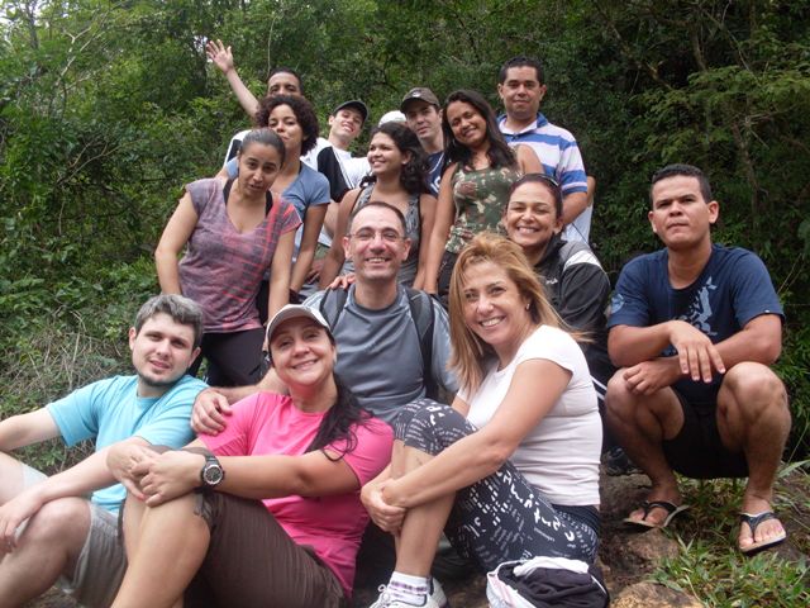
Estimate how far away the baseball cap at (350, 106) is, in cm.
410.0
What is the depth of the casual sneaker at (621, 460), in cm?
268.0
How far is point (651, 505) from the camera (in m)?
2.30
